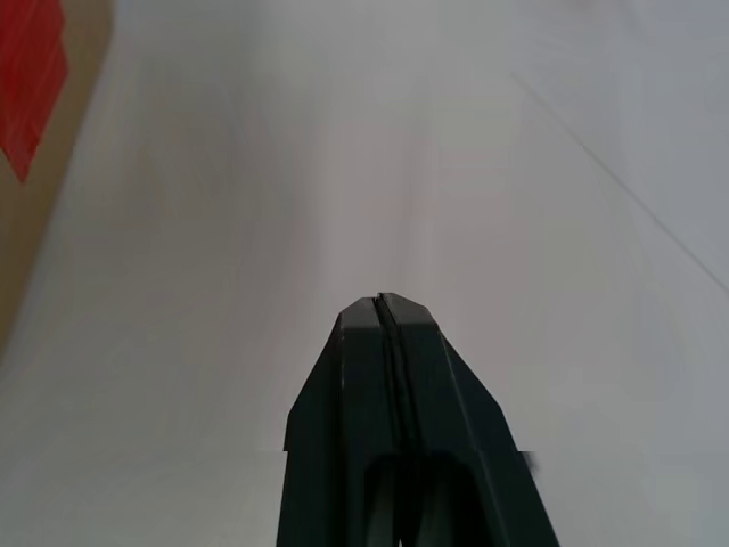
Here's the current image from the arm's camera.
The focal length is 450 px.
Please tell me the depth of the surface at 412,380 as seen from the camera. Report lengths in centimeters. Number only.
6.4
Compute the depth of the surface at 574,156 in camera coordinates. Report lengths in centimeters. Number only.
22.9
Is the gap between the camera and the surface at 255,76 smaller than 10 cm? Write 1 for yes and 0 for no.
0
From the surface at 255,76, how far is the surface at 370,373? Report lengths in centimeters. Number only.
17.2
Could you estimate how far the surface at 370,373 is from the camera? Report lengths in centimeters. Number only.
6.5
quick check: the surface at 341,380 or the surface at 419,157 closer to cam?
surface at 341,380
For the log: distance between the surface at 574,156 and the surface at 412,380? Report lengths in centimeters. Number only.
21.0
